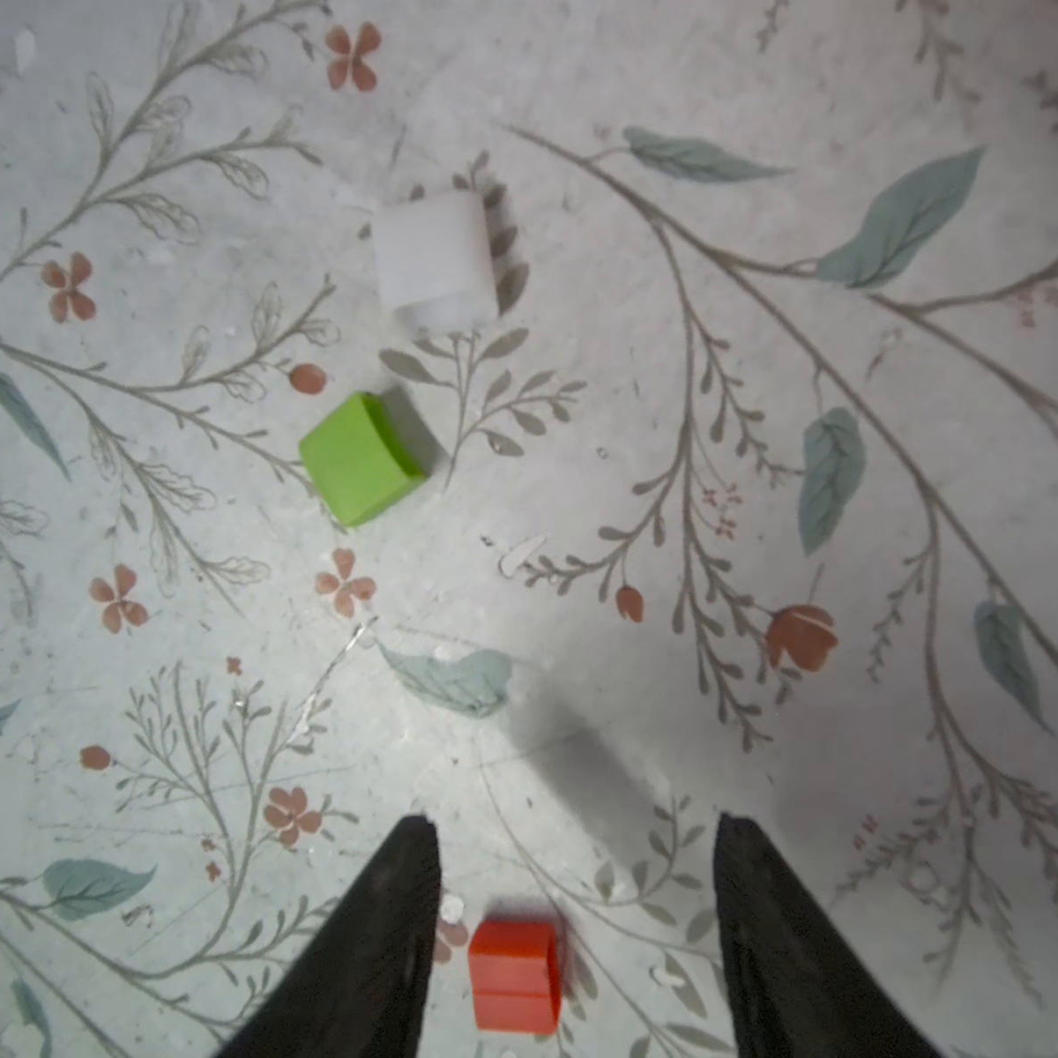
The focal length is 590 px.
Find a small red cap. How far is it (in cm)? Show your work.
Position in the image: (515, 975)
Edge pixels: (472, 980), (559, 975)
Size in pixels = sqrt((559 - 472)**2 + (980 - 975)**2) = 87 px
Actual size ~ 1.8 cm
Distance from the camera = focal length * actual size / size in pixels = 590 * 1.8 / 87 = 12.2 cm
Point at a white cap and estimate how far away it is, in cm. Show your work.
Position in the image: (438, 261)
Edge pixels: (375, 273), (491, 256)
Size in pixels = sqrt((491 - 375)**2 + (273 - 256)**2) = 117 px
Actual size ~ 2.1 cm
Distance from the camera = focal length * actual size / size in pixels = 590 * 2.1 / 117 = 10.6 cm
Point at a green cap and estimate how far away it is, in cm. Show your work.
Position in the image: (363, 459)
Edge pixels: (329, 415), (386, 508)
Size in pixels = sqrt((386 - 329)**2 + (508 - 415)**2) = 109 px
Actual size ~ 1.9 cm
Distance from the camera = focal length * actual size / size in pixels = 590 * 1.9 / 109 = 10.3 cm
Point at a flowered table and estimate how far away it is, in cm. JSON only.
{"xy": [927, 413], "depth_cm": 9.9}
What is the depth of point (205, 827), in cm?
13.2
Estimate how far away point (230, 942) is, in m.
0.134
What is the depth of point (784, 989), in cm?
6.7
